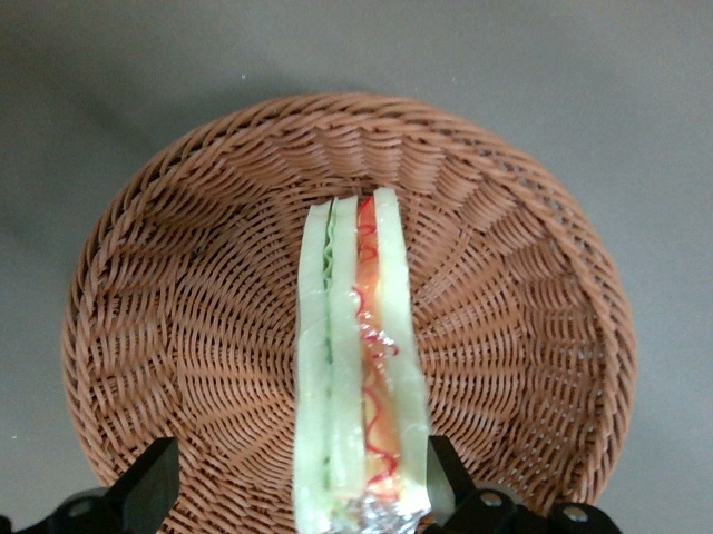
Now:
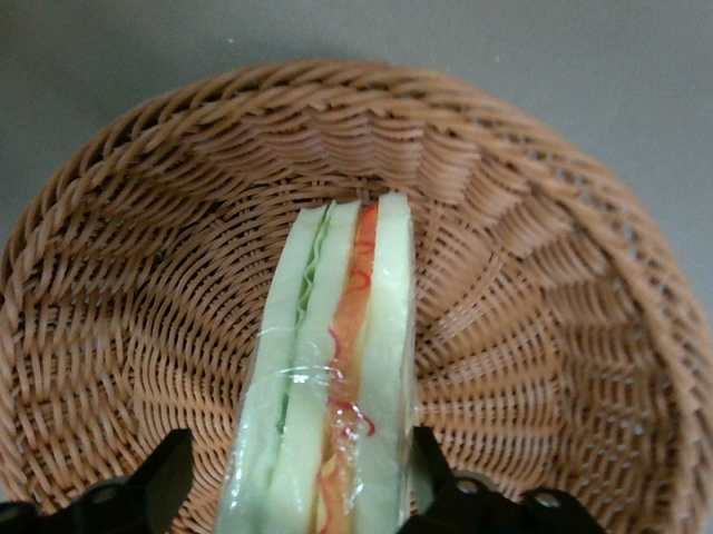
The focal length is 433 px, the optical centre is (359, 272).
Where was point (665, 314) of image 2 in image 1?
[587, 261]
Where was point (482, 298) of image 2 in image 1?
[456, 266]
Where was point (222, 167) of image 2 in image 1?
[247, 177]
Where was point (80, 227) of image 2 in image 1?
[140, 231]
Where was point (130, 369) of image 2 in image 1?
[174, 350]
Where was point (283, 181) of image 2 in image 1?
[293, 185]
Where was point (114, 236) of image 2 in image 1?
[162, 237]
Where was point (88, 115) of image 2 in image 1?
[128, 142]
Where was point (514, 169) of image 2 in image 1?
[469, 164]
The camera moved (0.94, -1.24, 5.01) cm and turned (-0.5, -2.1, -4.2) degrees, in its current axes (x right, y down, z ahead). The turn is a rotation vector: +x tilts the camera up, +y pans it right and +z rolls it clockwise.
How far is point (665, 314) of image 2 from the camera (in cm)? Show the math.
Same point in image 1: (587, 261)
Lens distortion: small
Without the rotation = (587, 261) rotated by (0.5, 2.1, 4.2) degrees = (608, 275)
Parallax in x = 608 - 665 = -57 px
Pixels from centre = 608 - 359 = 249 px
Depth = (focal length * move right - pixels from centre * move ahead) / parallax = (433 * 0.94 - 249 * 5.01) / (-57) = (407.02 - 1247.49) / (-57) = -840.47 / (-57) = 14.7 cm
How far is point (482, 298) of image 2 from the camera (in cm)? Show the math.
Same point in image 1: (456, 266)
Lens distortion: small
Without the rotation = (456, 266) rotated by (0.5, 2.1, 4.2) degrees = (473, 270)
Parallax in y = 270 - 298 = -28 px
Pixels from centre = 270 - 272 = -2 px
Depth = (focal length * move down - pixels from centre * move ahead) / parallax = (433 * (-1.24) - (-2) * 5.01) / (-28) = (-536.92 - (-10.02)) / (-28) = -526.9 / (-28) = 18.8 cm
